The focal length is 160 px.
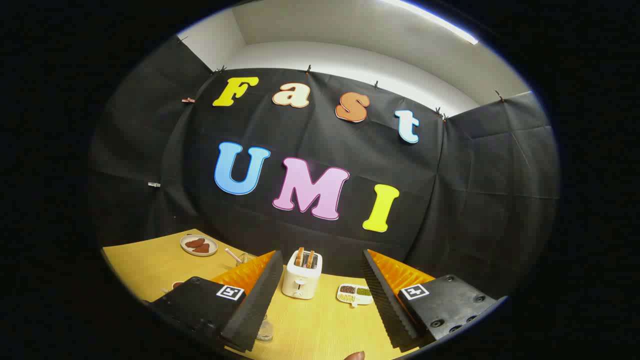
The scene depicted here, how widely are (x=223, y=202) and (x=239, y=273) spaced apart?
881 millimetres

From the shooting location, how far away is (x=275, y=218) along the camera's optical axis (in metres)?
0.803

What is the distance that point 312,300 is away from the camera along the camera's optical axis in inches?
18.87

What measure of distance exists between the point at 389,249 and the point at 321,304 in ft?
1.784

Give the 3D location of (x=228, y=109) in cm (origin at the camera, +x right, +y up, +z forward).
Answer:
(-64.3, 59.2, 84.0)

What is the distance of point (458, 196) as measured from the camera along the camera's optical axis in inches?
28.01

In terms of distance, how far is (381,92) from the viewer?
2.914 ft

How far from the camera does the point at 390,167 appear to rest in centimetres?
86.0

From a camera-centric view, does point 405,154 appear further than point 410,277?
Yes

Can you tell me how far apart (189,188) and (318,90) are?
3.620 feet

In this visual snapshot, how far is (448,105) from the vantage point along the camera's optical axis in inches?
37.23

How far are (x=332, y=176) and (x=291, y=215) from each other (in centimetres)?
30.7

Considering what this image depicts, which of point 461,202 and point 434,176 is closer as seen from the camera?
point 461,202

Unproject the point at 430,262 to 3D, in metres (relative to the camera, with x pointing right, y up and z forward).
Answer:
(0.619, -0.508, 0.713)

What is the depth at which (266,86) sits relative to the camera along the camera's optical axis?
85.7cm

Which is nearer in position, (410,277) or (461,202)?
(410,277)

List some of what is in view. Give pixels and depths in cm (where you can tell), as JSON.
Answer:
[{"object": "glass", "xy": [244, 258]}, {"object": "divided dish", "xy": [354, 294], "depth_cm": 54.1}, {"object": "clear cup", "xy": [265, 330]}]

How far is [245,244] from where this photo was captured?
31.21 inches
